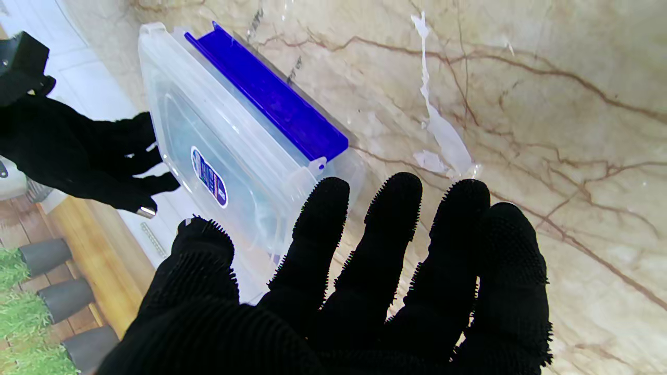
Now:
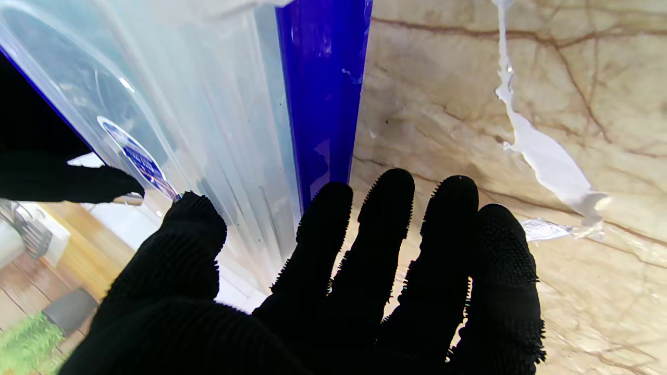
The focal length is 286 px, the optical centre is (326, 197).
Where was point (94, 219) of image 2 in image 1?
hidden
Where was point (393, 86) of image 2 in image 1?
[365, 84]
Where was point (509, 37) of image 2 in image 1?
[426, 56]
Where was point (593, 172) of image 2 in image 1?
[471, 147]
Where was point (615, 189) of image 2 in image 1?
[484, 161]
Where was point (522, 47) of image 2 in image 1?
[432, 62]
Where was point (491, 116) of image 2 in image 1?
[418, 107]
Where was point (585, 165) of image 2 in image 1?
[467, 143]
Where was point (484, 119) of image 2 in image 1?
[414, 109]
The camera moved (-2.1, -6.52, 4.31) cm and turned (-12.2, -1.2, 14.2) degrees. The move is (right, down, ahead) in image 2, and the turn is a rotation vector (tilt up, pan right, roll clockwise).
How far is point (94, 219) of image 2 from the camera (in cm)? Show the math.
Same point in image 1: hidden, so can't triangulate
Depth ≈ 46.3 cm
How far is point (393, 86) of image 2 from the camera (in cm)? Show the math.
Same point in image 1: (365, 84)
Lens distortion: small
With the camera's turn undone = (365, 84) rotated by (12.2, 1.2, -14.2) degrees = (336, -2)
Shift in y = -2 - 86 = -88 px
Pixels from centre = -2 - 197 = -199 px
Depth = (focal length × move down - pixels from centre × move ahead) / shift = (286 × (-6.52) - (-199) × 4.31) / (-88) = (-1864.72 - (-857.69)) / (-88) = -1007.03 / (-88) = 11.4 cm
